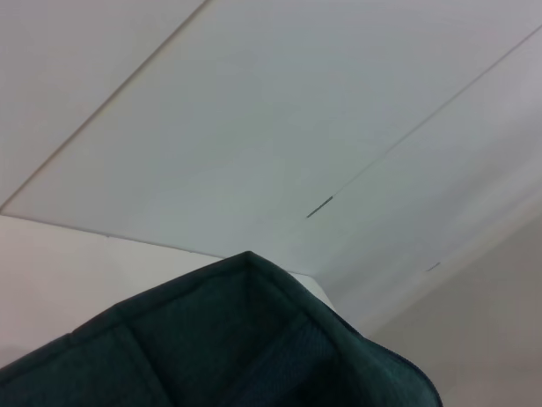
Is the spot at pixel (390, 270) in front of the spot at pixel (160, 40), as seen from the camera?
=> nope
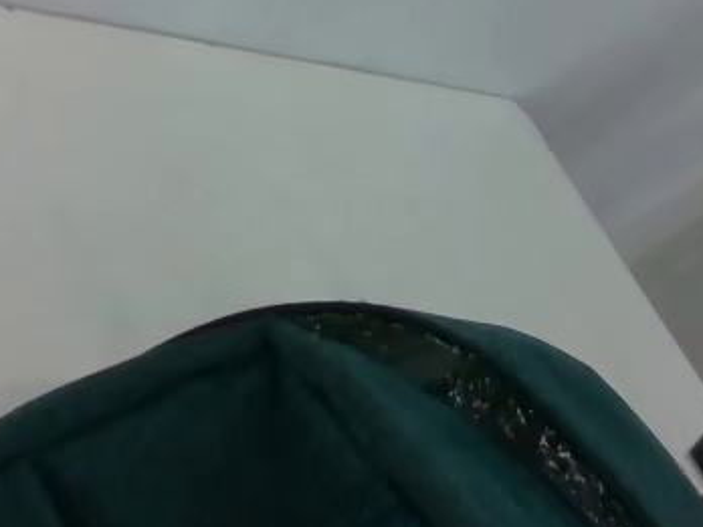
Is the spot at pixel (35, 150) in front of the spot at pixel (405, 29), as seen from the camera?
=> yep
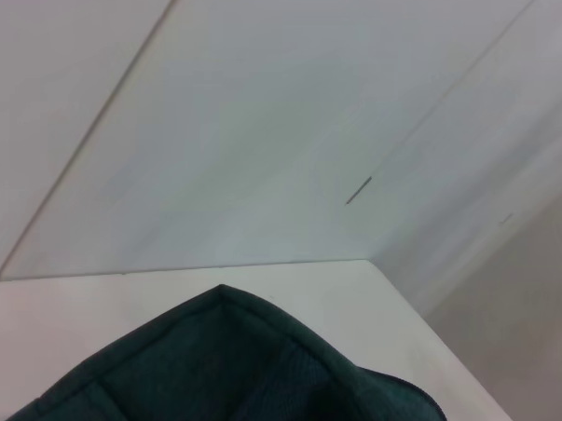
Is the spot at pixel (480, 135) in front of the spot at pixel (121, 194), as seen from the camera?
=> nope
